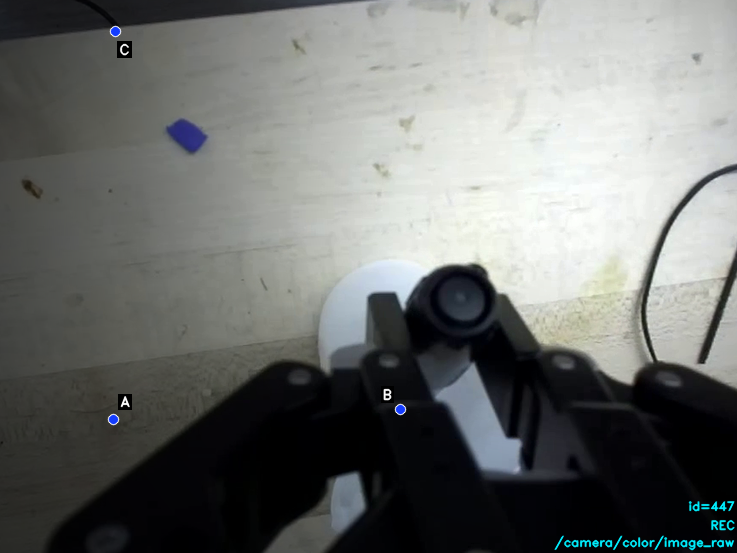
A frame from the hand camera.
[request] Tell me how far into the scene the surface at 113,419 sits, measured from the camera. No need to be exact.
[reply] About 274 millimetres from the camera.
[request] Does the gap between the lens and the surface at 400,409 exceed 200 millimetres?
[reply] No.
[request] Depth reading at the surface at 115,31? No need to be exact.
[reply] Close to 234 millimetres.
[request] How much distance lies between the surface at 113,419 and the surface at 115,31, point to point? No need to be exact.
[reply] About 165 millimetres, straight-line.
